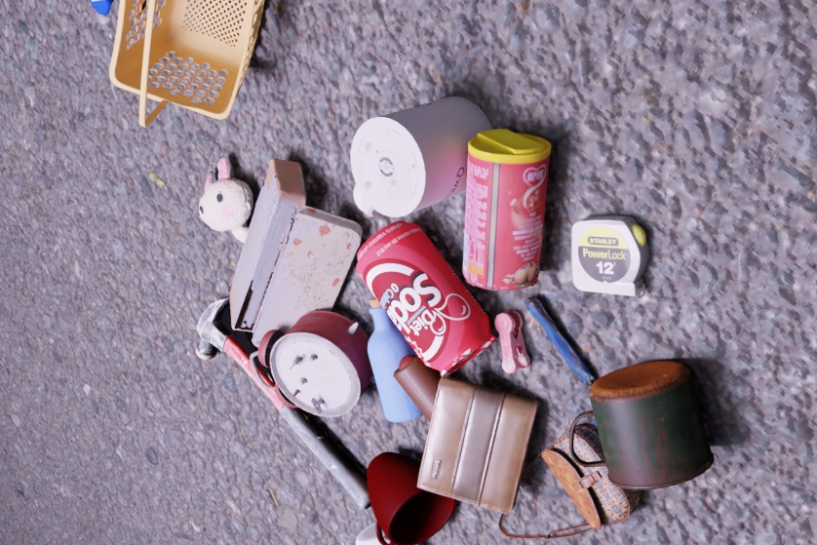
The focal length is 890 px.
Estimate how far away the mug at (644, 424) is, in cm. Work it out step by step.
Edges: (634, 364), (665, 487)
Real span ≈ 10.3 cm
Span in pixels = √((665 - 634)² + (487 - 364)²) = 127 px
Distance = focal length × real span / span in pixels = 890 × 10.3 / 127 = 72.2 cm
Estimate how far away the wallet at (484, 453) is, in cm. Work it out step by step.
Edges: (488, 389), (460, 501)
Real span ≈ 11.2 cm
Span in pixels = √((488 - 460)² + (501 - 389)²) = 115 px
Distance = focal length × real span / span in pixels = 890 × 11.2 / 115 = 86.7 cm
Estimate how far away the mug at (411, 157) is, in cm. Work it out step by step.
Edges: (357, 128), (490, 128)
Real span ≈ 11.6 cm
Span in pixels = 490 - 357 = 133 px
Distance = focal length × real span / span in pixels = 890 × 11.6 / 133 = 77.6 cm
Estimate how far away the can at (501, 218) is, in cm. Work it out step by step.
Edges: (509, 129), (502, 290)
Real span ≈ 13.5 cm
Span in pixels = √((509 - 502)² + (290 - 129)²) = 161 px
Distance = focal length × real span / span in pixels = 890 × 13.5 / 161 = 74.6 cm
